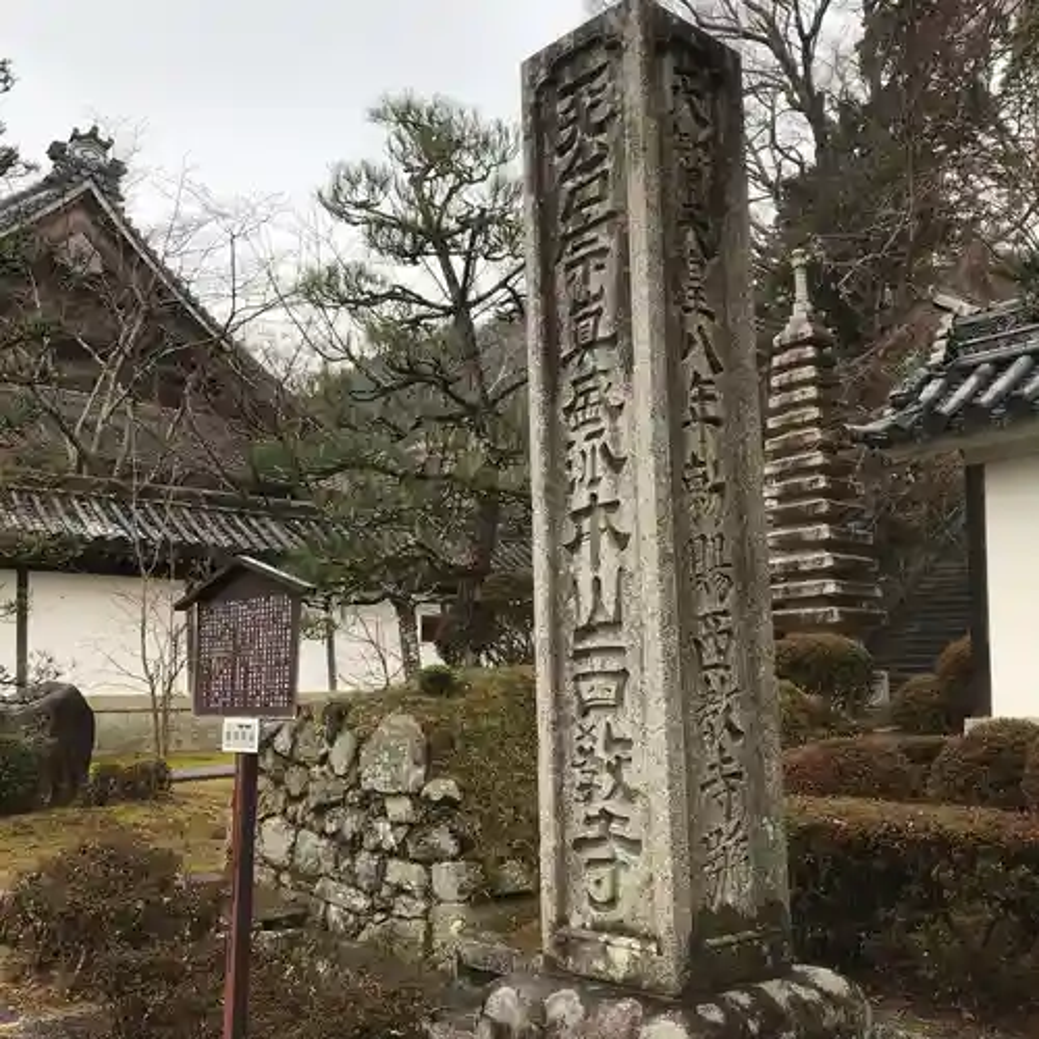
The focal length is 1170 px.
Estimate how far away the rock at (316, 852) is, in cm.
787.1
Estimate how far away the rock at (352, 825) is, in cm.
743.6
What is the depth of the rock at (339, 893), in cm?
744.1
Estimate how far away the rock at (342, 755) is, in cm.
759.0
